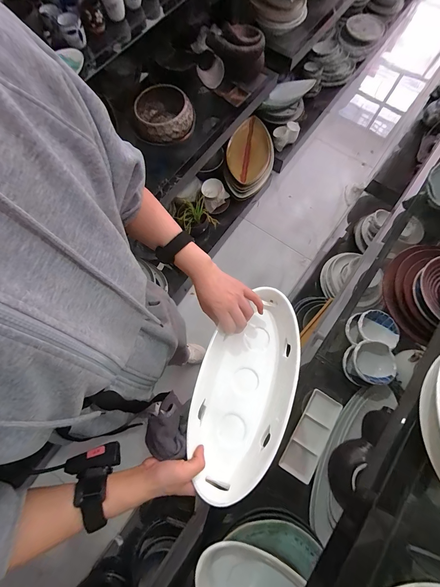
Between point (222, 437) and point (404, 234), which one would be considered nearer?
point (222, 437)

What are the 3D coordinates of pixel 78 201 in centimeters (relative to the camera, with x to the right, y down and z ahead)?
(-11.7, -7.6, 21.2)

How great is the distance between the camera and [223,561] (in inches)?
18.95

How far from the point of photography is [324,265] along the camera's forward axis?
1.352 meters

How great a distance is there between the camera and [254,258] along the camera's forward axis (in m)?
1.585

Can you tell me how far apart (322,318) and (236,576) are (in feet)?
3.299

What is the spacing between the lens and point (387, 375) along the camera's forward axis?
63.2cm

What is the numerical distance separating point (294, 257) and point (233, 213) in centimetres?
43.1

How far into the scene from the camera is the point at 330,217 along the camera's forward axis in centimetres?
155.1

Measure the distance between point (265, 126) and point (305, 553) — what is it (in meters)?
1.811

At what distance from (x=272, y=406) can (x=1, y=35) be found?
0.479 meters

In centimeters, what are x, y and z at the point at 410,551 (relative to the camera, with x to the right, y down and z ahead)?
(40.6, 54.8, 54.5)

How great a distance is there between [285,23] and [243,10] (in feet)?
0.579

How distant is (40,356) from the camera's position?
19.2 centimetres

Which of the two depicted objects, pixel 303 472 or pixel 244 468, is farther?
pixel 303 472

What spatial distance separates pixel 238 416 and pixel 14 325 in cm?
34.8

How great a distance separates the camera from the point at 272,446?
1.244 ft

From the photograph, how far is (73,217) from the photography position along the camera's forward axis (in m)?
0.213

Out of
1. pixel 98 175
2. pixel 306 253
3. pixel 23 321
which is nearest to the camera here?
pixel 23 321

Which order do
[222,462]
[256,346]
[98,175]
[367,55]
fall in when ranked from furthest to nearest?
1. [367,55]
2. [256,346]
3. [222,462]
4. [98,175]

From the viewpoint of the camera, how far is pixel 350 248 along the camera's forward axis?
54.64 inches

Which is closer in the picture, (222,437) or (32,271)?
(32,271)

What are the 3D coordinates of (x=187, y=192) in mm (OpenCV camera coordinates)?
(-192, -589, 1494)
